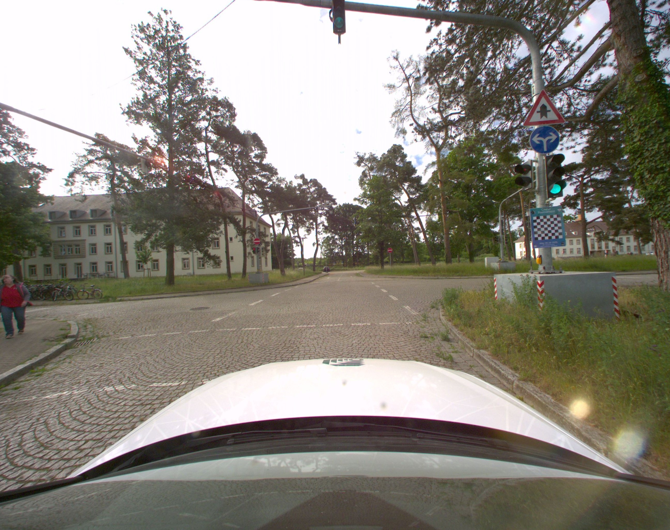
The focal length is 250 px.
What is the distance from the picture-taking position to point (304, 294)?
1346 centimetres

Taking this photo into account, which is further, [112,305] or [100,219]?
[100,219]

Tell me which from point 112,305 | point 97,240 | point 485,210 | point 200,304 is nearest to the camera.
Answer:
point 200,304

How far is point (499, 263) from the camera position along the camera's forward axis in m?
22.0

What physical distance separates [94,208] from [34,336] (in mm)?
62084

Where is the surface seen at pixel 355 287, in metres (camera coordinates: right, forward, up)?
(1.07, 16.55, -1.54)

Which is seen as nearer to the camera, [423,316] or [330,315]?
[423,316]

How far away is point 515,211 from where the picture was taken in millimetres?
59841

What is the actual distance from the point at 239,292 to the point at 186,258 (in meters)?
36.1

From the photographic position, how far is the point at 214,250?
46395 mm

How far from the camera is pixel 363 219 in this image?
3484cm

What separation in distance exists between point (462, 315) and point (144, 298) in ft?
59.9

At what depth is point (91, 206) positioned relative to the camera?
5196 centimetres

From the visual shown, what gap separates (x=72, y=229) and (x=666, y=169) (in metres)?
71.4

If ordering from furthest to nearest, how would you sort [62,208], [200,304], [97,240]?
[62,208], [97,240], [200,304]

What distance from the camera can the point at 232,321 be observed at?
7530 millimetres

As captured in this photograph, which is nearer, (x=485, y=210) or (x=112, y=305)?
(x=112, y=305)

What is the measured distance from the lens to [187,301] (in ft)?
43.5

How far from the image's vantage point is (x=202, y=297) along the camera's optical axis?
15.0m

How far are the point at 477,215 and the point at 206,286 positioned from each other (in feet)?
110

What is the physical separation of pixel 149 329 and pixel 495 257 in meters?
27.2

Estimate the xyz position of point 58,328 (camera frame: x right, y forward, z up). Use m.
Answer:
(-8.80, 7.85, -1.99)

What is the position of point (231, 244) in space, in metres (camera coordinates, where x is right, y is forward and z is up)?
(-19.99, 46.28, 3.37)
